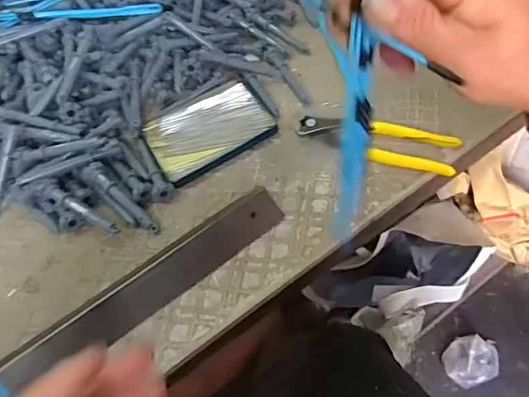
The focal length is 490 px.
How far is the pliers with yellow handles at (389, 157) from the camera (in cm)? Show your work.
Edges: (301, 118), (456, 148)
Actual size ≈ 16.4 cm
Apparent size = √((456 − 301)² + (148 − 118)²) = 158 px
Depth = focal length × actual size / apparent size = 490 × 16.4 / 158 = 50.9 cm
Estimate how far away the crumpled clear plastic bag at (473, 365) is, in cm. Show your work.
Edges: (441, 361), (499, 361)
Actual size ≈ 12.8 cm
Apparent size = 499 − 441 = 58 px
Depth = focal length × actual size / apparent size = 490 × 12.8 / 58 = 108.1 cm
